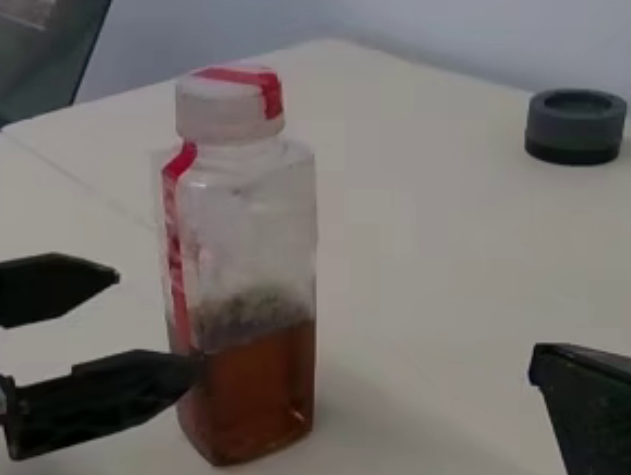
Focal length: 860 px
Pick the nearer of the spot at pixel (x=66, y=224) and the spot at pixel (x=508, y=155). Answer in a sentence. Answer: The nearer one is the spot at pixel (x=66, y=224).
Along the viewing direction, how far away is the spot at pixel (x=96, y=27)? Tell me briefly. Answer: Looks like 0.850 metres.
Answer this for the image: the spot at pixel (x=109, y=469) closer to the camera than the spot at pixel (x=380, y=384)? Yes or no? Answer: Yes.
For this image, determine the depth of the spot at pixel (x=577, y=463). Answer in a sentence. Answer: The spot at pixel (x=577, y=463) sits about 0.100 metres away.
